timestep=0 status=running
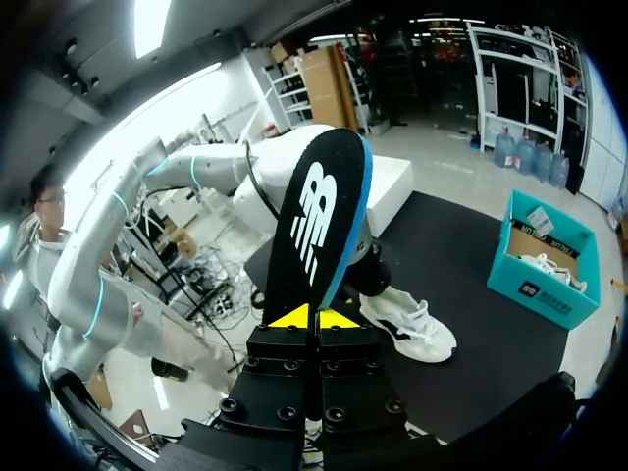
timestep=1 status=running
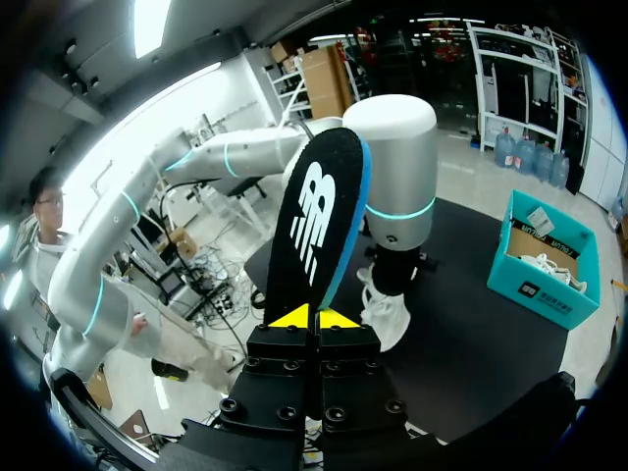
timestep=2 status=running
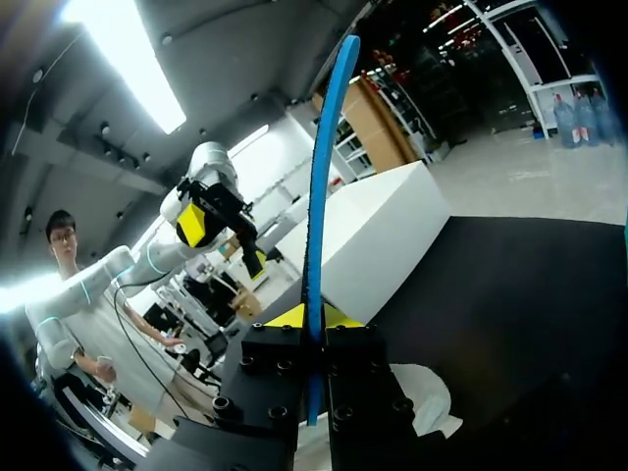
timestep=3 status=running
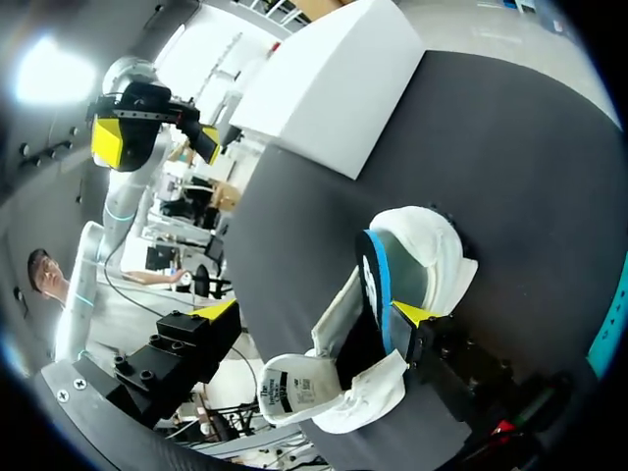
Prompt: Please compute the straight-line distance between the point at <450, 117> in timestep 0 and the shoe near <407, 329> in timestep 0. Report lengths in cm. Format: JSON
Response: {"result_cm": 406}

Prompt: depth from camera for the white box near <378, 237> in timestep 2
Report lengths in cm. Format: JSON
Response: {"result_cm": 32}

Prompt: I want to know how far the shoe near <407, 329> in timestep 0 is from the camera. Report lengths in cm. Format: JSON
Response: {"result_cm": 37}

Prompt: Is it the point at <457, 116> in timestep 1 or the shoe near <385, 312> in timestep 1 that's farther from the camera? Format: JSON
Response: {"result": "point at <457, 116> in timestep 1"}

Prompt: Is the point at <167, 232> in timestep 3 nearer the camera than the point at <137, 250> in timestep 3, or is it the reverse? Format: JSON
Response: {"result": "point at <167, 232> in timestep 3"}

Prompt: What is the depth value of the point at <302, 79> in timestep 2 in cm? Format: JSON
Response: {"result_cm": 367}

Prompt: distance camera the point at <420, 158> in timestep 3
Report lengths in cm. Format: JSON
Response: {"result_cm": 23}

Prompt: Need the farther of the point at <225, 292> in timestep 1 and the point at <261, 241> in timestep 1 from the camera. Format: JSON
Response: {"result": "point at <261, 241> in timestep 1"}

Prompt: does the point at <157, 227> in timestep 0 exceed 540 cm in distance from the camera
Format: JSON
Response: {"result": false}

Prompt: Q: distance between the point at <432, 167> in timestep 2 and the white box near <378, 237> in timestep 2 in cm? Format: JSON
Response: {"result_cm": 305}

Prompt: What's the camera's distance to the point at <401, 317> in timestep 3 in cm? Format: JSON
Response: {"result_cm": 9}

